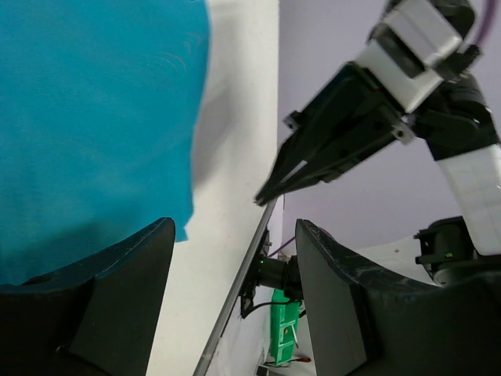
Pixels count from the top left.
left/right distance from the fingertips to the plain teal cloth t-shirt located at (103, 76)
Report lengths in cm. left: 6.0 centimetres
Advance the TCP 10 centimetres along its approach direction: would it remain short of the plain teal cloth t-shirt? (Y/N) N
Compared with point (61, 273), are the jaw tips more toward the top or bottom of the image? top
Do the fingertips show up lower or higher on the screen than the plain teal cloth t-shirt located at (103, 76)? lower
